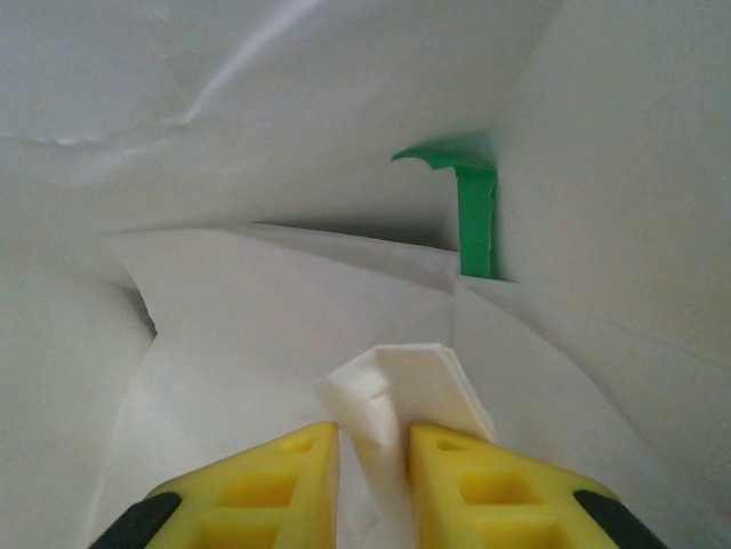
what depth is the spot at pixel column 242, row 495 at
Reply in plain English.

The camera is separated from the spot at pixel column 242, row 495 by 0.071 m.

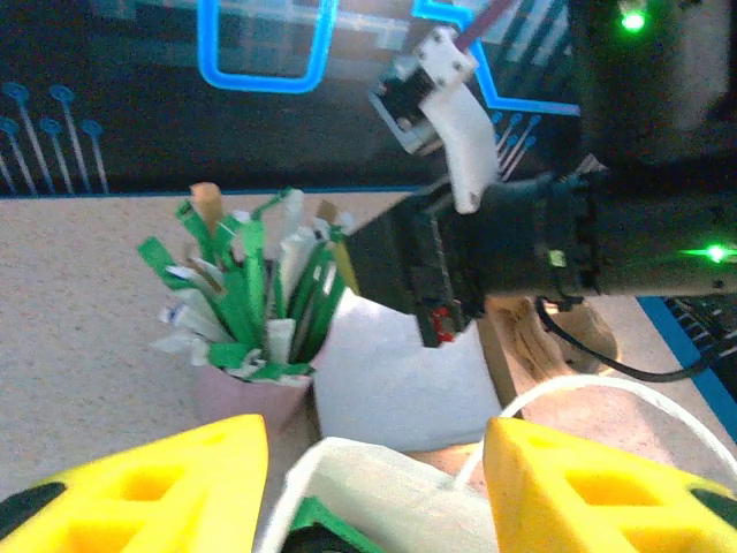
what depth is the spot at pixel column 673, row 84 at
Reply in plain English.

The camera is separated from the spot at pixel column 673, row 84 by 0.144 m.

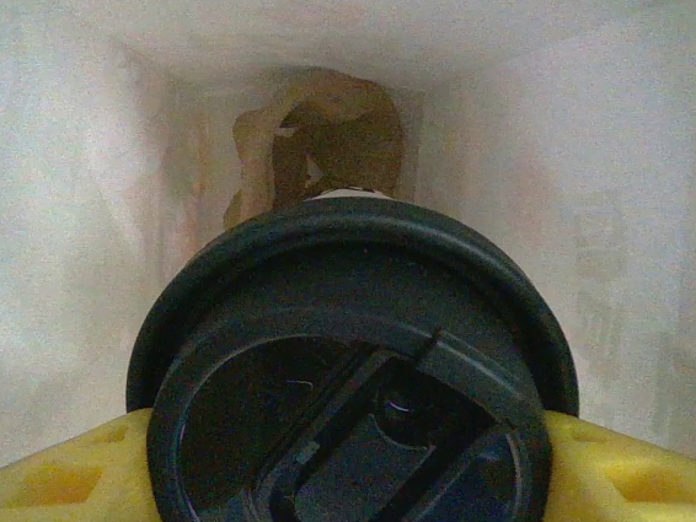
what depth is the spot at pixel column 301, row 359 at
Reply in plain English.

The camera is separated from the spot at pixel column 301, row 359 by 0.074 m.

